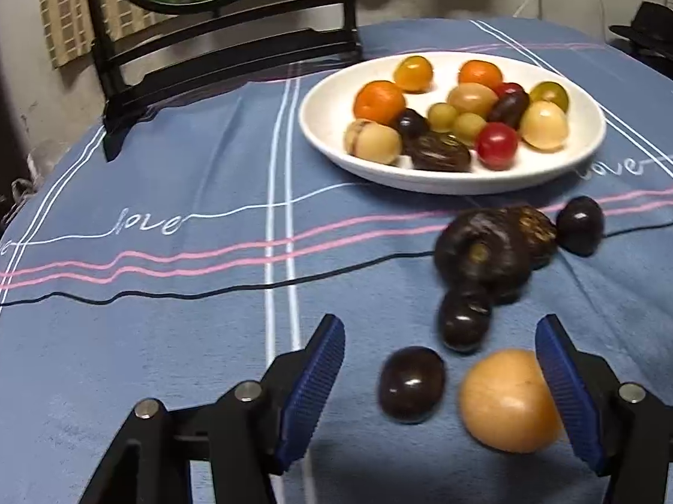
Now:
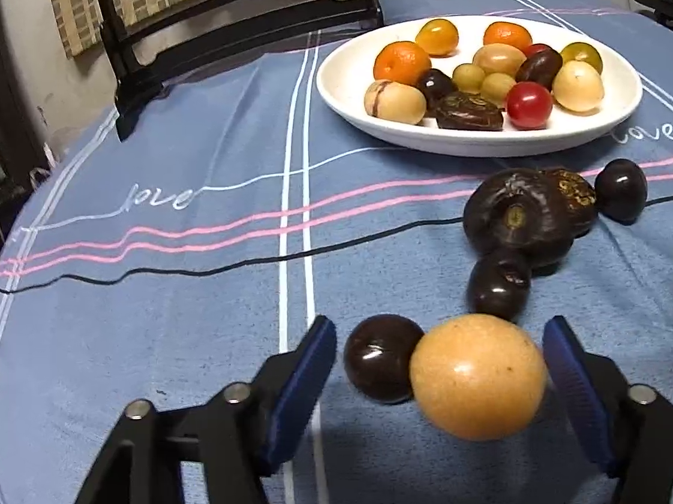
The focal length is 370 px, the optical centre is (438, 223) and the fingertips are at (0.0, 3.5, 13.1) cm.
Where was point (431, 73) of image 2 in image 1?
[406, 113]
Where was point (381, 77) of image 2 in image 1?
[360, 116]
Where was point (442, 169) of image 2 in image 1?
[415, 206]
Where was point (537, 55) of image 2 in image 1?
[507, 96]
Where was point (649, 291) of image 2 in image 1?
[604, 318]
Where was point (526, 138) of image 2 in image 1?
[492, 178]
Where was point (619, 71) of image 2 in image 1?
[585, 109]
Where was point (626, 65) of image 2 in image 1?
[592, 102]
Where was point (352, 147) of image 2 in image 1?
[332, 182]
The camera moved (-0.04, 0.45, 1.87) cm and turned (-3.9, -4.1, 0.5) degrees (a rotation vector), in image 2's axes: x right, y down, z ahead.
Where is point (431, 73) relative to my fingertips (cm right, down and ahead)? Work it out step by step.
Match in image 1: (406, 113)
Lens distortion: too large to triangulate
Estimated depth ≈ 24.0 cm
Right of the camera ≈ -0.5 cm
Down from the camera ≈ -10.4 cm
Offset = (right, down, depth) − fingertips = (-0.5, -10.4, 24.0) − (0.0, 3.5, 13.1) = (-0.5, -13.9, 10.9) cm
Would closing now pinch that exact spot? no
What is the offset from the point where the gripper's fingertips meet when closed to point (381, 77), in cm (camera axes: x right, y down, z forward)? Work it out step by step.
Match in image 1: (360, 116)
Lens distortion: too large to triangulate
Estimated depth ≈ 25.3 cm
Right of the camera ≈ -4.1 cm
Down from the camera ≈ -10.7 cm
Offset = (right, down, depth) − fingertips = (-4.1, -10.7, 25.3) − (0.0, 3.5, 13.1) = (-4.1, -14.2, 12.2) cm
Would closing now pinch that exact spot? no
